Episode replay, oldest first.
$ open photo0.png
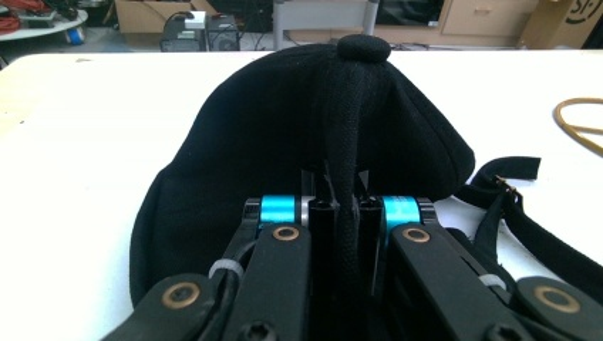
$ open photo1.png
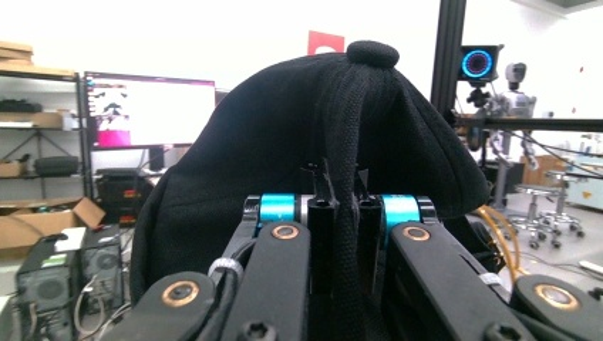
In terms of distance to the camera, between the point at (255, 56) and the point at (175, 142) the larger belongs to the point at (255, 56).
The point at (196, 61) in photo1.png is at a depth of 2.73 m.
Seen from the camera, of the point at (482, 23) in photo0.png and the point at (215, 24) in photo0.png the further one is the point at (482, 23) in photo0.png.
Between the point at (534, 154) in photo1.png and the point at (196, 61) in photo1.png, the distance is 4.03 m.
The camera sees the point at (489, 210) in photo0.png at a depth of 0.19 m.
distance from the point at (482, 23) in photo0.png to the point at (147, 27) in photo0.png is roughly 2.71 m
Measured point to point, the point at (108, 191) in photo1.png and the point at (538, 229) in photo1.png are 4.25 m apart.
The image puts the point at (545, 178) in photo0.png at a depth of 0.23 m.
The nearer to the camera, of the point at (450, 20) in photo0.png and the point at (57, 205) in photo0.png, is the point at (57, 205) in photo0.png.
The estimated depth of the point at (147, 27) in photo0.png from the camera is 2.16 m.
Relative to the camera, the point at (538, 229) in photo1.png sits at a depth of 3.33 m.
